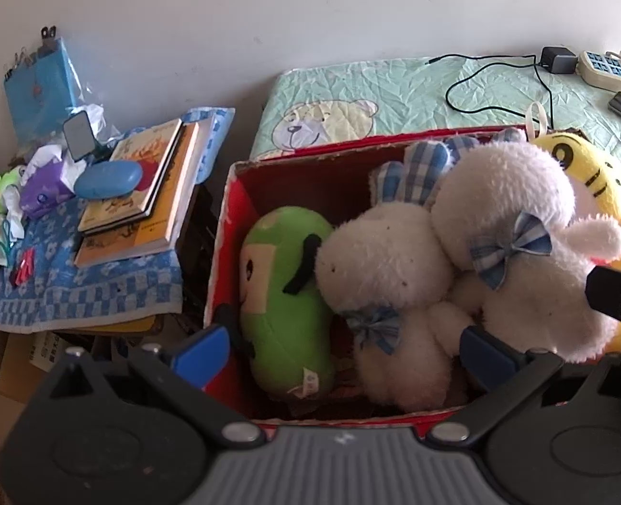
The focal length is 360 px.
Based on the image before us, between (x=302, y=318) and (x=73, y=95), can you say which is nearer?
(x=302, y=318)

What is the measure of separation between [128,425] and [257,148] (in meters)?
0.465

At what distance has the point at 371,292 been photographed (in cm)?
17.6

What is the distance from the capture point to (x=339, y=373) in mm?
229

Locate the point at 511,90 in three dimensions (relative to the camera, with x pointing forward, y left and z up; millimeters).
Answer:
(454, -310, 254)

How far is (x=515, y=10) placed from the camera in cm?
44.0

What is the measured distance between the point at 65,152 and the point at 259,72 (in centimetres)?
41.6

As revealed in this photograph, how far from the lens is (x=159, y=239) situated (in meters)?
0.425

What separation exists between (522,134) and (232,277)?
8.68 inches

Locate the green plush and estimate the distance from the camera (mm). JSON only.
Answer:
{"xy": [284, 287], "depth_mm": 214}

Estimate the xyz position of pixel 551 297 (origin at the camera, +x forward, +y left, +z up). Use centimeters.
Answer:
(12.9, -10.4, -2.0)

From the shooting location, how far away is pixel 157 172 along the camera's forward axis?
0.474 m

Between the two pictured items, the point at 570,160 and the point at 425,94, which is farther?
the point at 425,94

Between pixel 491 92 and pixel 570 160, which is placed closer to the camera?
pixel 570 160

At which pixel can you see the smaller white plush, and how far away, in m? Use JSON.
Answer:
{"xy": [384, 268], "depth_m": 0.171}

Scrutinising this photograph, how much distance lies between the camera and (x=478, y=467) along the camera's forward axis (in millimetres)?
48

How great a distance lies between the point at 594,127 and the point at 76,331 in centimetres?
80.1

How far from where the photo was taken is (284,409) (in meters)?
0.234

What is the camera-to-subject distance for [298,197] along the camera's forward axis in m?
0.290

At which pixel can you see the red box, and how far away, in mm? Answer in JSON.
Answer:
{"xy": [221, 258], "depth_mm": 227}
